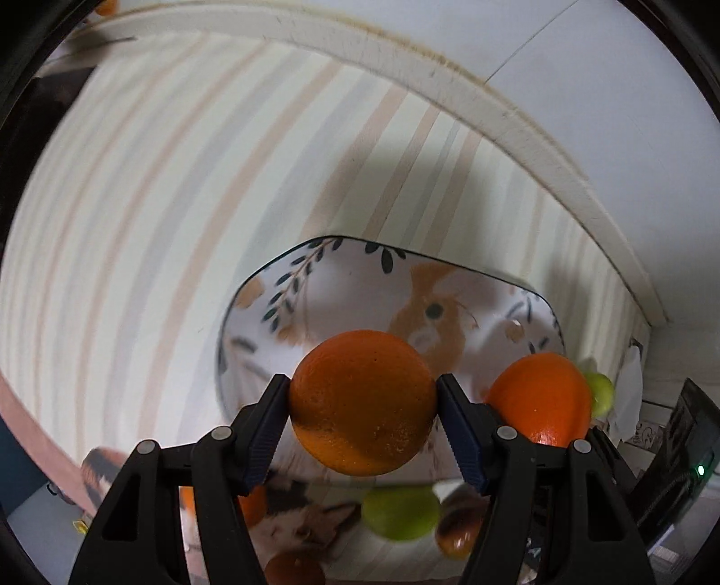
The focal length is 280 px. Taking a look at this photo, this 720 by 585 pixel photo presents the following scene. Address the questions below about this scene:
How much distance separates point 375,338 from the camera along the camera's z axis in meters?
0.107

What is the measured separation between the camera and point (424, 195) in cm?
19.6

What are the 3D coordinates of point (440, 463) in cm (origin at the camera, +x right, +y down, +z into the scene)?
(6.1, 12.2, 18.1)

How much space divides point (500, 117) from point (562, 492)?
0.262 m

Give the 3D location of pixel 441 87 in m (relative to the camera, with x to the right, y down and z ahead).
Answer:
(0.069, -0.188, 0.176)

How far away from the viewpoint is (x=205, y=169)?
0.524 feet

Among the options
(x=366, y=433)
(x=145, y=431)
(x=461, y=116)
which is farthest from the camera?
(x=461, y=116)

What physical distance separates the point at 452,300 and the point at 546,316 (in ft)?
0.302

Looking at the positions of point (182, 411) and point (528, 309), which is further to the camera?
point (528, 309)

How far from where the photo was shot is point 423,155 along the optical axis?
0.196 metres

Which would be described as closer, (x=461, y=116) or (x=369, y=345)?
(x=369, y=345)

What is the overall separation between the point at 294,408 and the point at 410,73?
0.260 metres

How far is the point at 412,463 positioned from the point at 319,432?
118 millimetres

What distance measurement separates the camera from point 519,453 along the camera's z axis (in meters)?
0.060

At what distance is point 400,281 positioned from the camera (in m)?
0.175

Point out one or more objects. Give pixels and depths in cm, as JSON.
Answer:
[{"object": "striped table", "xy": [149, 189], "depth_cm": 14.9}, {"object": "patterned plate", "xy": [315, 288], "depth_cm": 16.6}]

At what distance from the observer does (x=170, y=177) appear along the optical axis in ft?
0.502

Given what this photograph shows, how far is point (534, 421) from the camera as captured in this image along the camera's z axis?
0.331 ft
